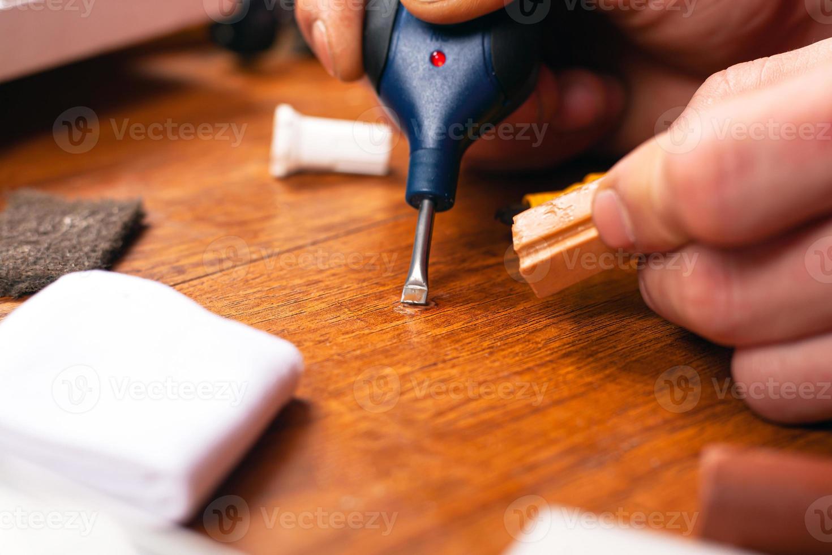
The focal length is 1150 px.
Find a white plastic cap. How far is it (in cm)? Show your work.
Position in the image: (327, 145)
Edge pixels: (271, 141), (391, 150)
Apparent size = sqrt((391 - 271)^2 + (150 - 141)^2) = 120 px
Actual size: about 2.7 cm
Depth = focal length * actual size / apparent size = 1150 * 2.7 / 120 = 25.9 cm
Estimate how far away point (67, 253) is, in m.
0.215
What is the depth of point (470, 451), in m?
0.171
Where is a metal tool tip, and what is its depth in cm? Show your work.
Position in the image: (420, 258)
Edge pixels: (414, 304), (428, 199)
Apparent size = sqrt((428 - 414)^2 + (304 - 199)^2) = 106 px
Actual size: about 1.9 cm
Depth = focal length * actual size / apparent size = 1150 * 1.9 / 106 = 20.6 cm
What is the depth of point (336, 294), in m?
0.210
